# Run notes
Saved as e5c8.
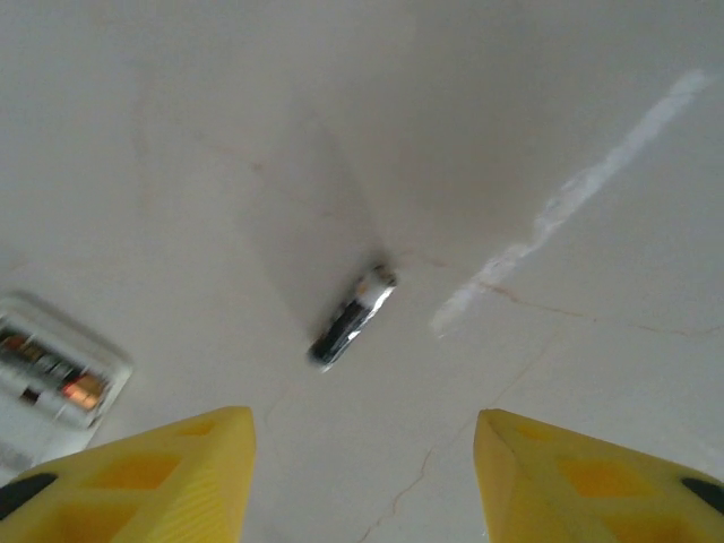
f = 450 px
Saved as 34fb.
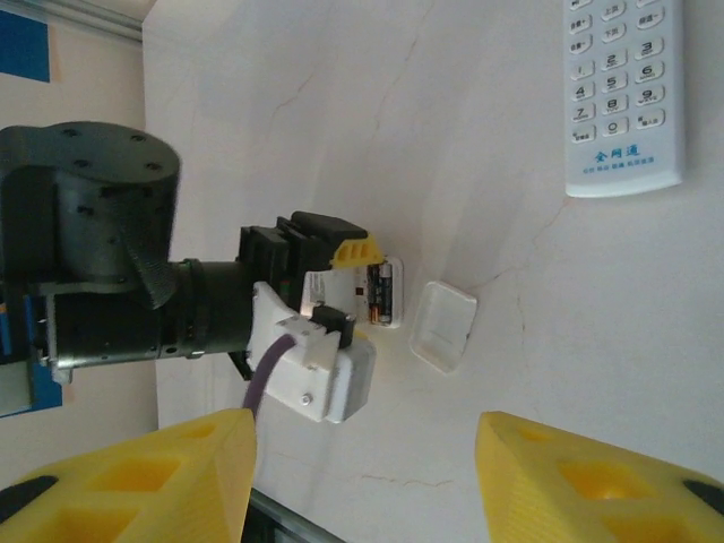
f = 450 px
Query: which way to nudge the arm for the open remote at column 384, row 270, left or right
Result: right
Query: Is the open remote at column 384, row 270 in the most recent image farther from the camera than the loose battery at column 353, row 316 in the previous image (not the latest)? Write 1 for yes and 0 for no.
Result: 1
